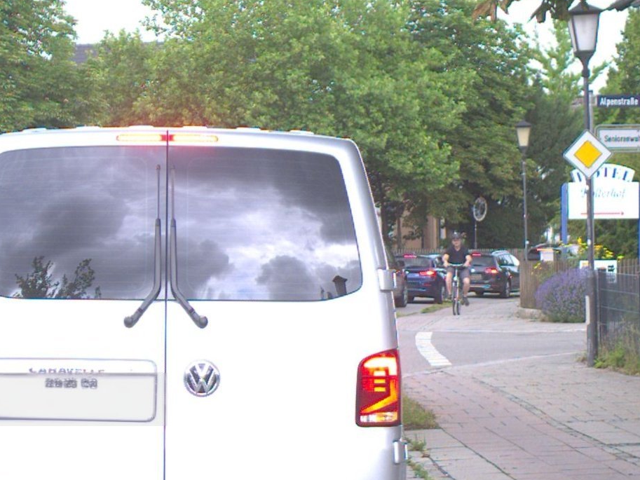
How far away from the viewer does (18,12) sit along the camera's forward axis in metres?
57.5

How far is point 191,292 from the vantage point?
874cm

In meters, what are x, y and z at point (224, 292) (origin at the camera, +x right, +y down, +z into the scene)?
(-0.35, 0.19, 8.75)

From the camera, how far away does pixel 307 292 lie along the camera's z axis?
880cm

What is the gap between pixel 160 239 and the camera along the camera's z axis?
8.79 metres

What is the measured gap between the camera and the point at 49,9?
6173cm

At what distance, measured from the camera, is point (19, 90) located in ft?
188

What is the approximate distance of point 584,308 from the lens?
43849mm

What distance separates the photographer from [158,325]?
8.66m

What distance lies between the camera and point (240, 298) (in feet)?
28.7
